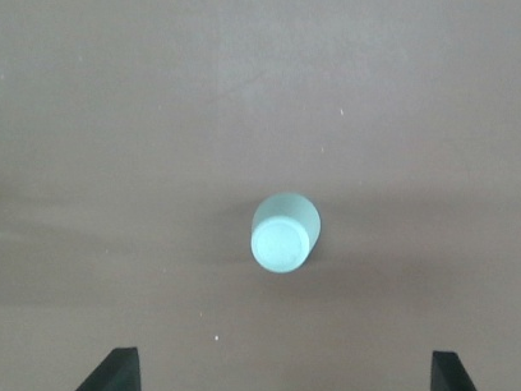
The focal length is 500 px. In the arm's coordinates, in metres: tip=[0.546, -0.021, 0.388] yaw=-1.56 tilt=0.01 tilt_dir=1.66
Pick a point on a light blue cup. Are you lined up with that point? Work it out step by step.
Light blue cup: at (287, 219)
Spot straight below the gripper: (314, 196)
Gap right in the picture ≈ -0.024 m
Gap up in the picture ≈ -0.010 m
Picture right, in the arm's axes = (cos(yaw), sin(yaw)) = (cos(-1.56), sin(-1.56)) = (0.011, -1.000)
Picture up, in the arm's axes = (-sin(yaw), cos(yaw)) = (1.000, 0.011)
Move = gap right × picture right + gap up × picture up = -0.024 × (0.011, -1.000) + (-0.010) × (1.000, 0.011) = (-0.010, 0.024) m
Goal = tip + move = (0.546, -0.021) + (-0.010, 0.024) = (0.536, 0.003) m
Length of the move = √((-0.010)² + 0.024²) = 0.026 m
Lined up (within 0.02 m)? 0.026 ≥ 0.02, so no
